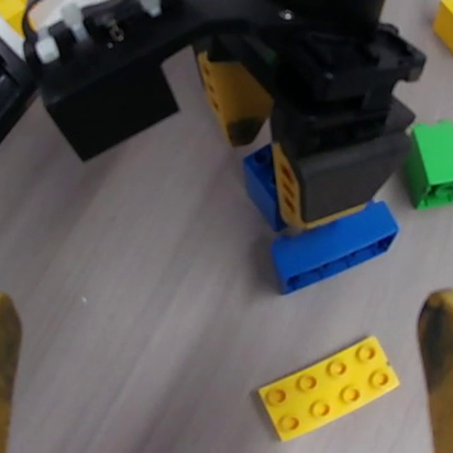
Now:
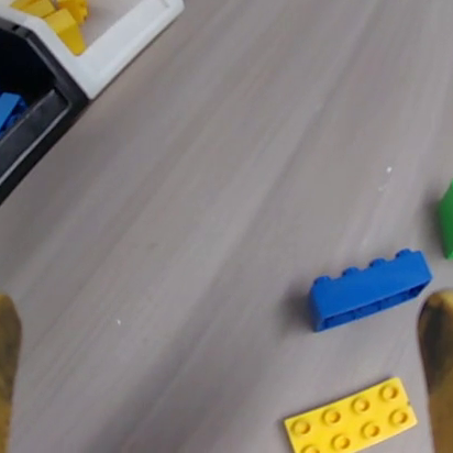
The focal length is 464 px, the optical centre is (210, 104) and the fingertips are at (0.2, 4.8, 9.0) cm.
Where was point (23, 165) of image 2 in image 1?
out of view
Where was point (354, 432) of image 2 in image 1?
[333, 398]
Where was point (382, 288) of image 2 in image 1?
[347, 243]
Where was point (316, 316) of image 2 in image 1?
[280, 276]
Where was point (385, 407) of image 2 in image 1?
[363, 369]
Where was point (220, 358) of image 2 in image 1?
[188, 330]
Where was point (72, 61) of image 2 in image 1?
[20, 43]
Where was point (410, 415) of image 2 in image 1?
[391, 375]
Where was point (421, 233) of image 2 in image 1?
[386, 183]
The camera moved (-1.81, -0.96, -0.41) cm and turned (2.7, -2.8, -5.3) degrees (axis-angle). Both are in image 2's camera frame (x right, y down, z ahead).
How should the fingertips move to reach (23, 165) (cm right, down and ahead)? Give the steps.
Match in image 1: out of view, so can't triangulate
Depth: about 29.0 cm
Right of the camera: about -12.6 cm
Down from the camera: about 4.1 cm
Offset = (right, down, depth) - fingertips = (-12.6, 4.1, 29.0) - (0.2, 4.8, 9.0) = (-12.8, -0.7, 20.0) cm
Would the fingertips close on that exact spot? no
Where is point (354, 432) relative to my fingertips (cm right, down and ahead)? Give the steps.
Match in image 1: (333, 398)
Lens distortion: too large to triangulate
Depth: about 17.5 cm
Right of the camera: about 7.2 cm
Down from the camera: about 16.5 cm
Offset = (right, down, depth) - fingertips = (7.2, 16.5, 17.5) - (0.2, 4.8, 9.0) = (7.0, 11.7, 8.5) cm
Would the fingertips close on that exact spot? no
